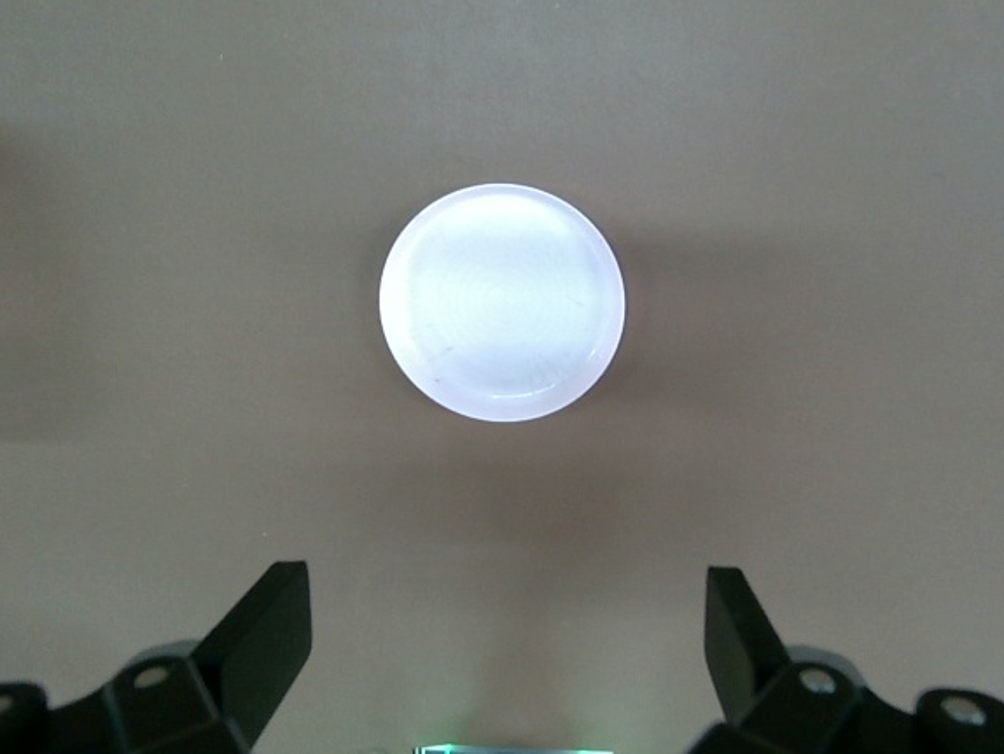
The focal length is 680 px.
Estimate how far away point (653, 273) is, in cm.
52.1
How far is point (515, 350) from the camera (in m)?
0.533
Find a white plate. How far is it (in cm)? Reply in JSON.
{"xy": [502, 289], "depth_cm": 51.9}
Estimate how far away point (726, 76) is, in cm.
48.1
